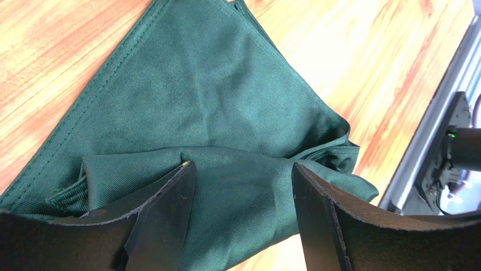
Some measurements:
| the dark green soft cloth napkin at (196, 95) forward offset from the fingertips along the approach axis | 0.04 m |
| the dark green soft cloth napkin at (196, 95) left or right of hand | Left |
